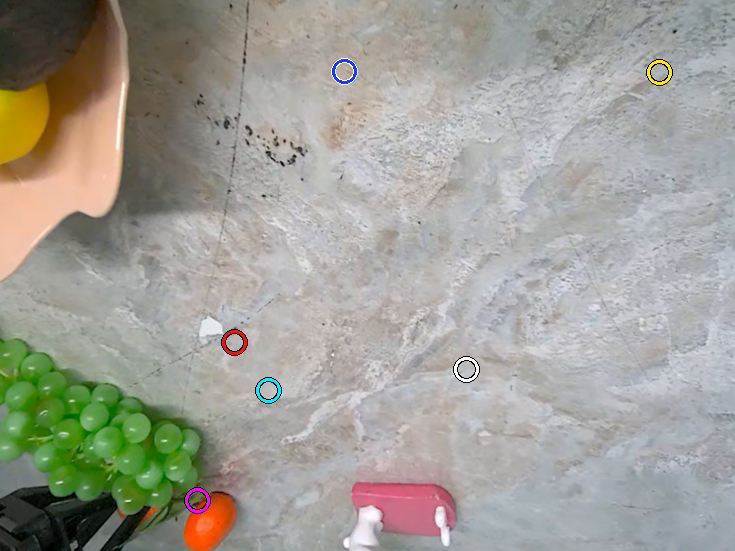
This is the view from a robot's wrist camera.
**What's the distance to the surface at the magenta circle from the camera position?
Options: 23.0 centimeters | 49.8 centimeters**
49.8 centimeters

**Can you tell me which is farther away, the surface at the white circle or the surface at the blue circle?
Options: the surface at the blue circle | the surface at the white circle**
the surface at the white circle

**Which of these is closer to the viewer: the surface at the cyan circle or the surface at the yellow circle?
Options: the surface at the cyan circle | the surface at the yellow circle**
the surface at the yellow circle

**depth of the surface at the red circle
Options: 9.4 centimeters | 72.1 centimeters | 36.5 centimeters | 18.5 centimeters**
36.5 centimeters

